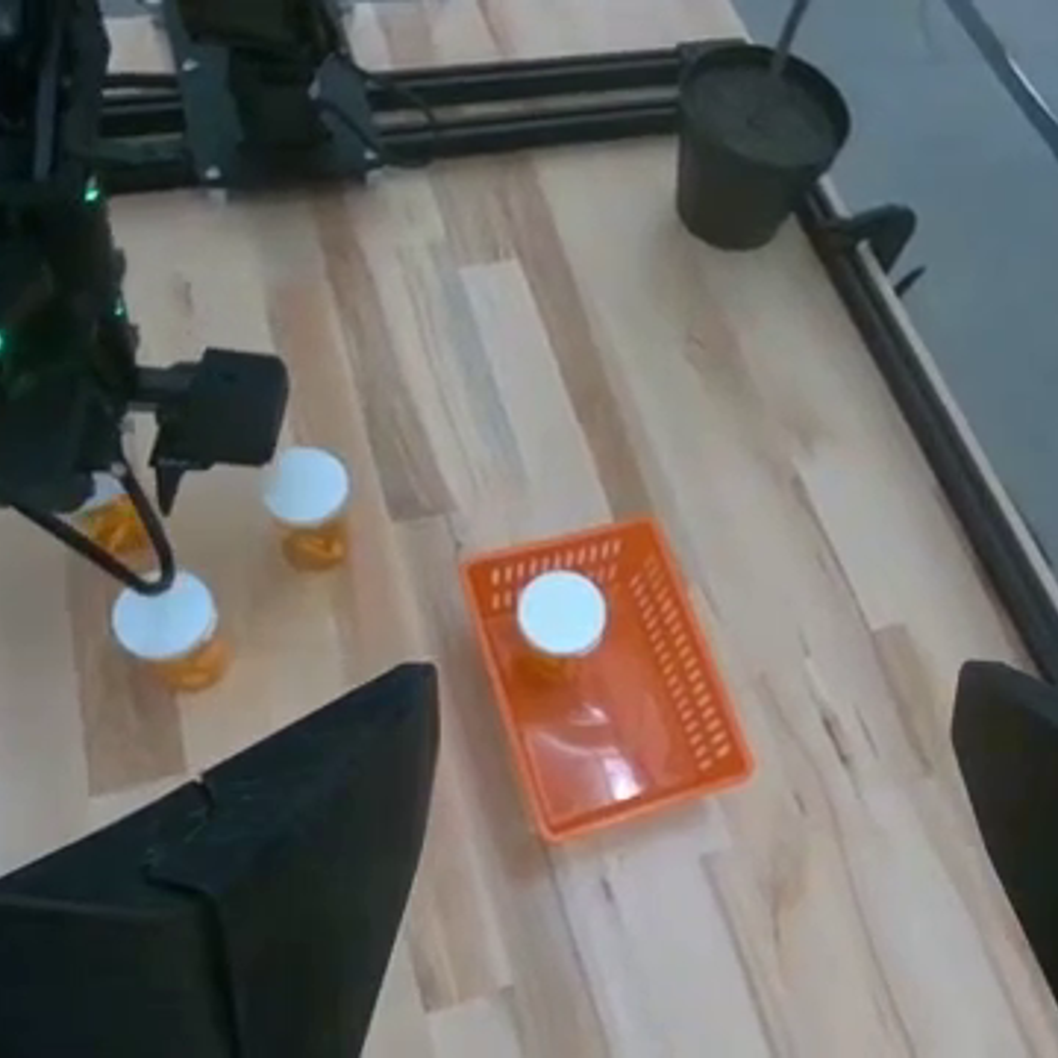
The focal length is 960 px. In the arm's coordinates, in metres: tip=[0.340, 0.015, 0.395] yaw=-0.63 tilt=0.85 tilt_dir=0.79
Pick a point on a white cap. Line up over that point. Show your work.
White cap: pixel (562, 603)
Going straight down, the gripper lands at: (492, 948)
Error right in the picture ≈ 0.023 m
Error up in the picture ≈ 0.158 m
Picture right, in the arm's axes = (cos(yaw), sin(yaw)) = (cos(-0.63), sin(-0.63)) = (0.808, -0.589)
Picture up, in the arm's axes = (-sin(yaw), cos(yaw)) = (0.589, 0.808)
Move = error right · picture right + error up · picture up = 0.023 · (0.808, -0.589) + 0.158 · (0.589, 0.808) = (0.112, 0.114) m
Target = tip + move = (0.340, 0.015) + (0.112, 0.114) = (0.452, 0.129) m
Length of the move = √(0.112² + 0.114²) = 0.160 m
Lined up before the move (within 0.02 m)? 0.160 ≥ 0.02, so no
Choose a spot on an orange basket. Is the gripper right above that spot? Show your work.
Orange basket: pixel (627, 745)
Going straight down, the gripper lands at: (492, 948)
Error right in the picture ≈ 0.068 m
Error up in the picture ≈ 0.104 m
Picture right, in the arm's axes = (cos(yaw), sin(yaw)) = (cos(-0.63), sin(-0.63)) = (0.808, -0.589)
Picture up, in the arm's axes = (-sin(yaw), cos(yaw)) = (0.589, 0.808)
Move = error right · picture right + error up · picture up = 0.068 · (0.808, -0.589) + 0.104 · (0.589, 0.808) = (0.116, 0.044) m
Target = tip + move = (0.340, 0.015) + (0.116, 0.044) = (0.456, 0.059) m
Length of the move = √(0.116² + 0.044²) = 0.124 m
Lined up (within 0.02 m)? 0.124 ≥ 0.02, so no
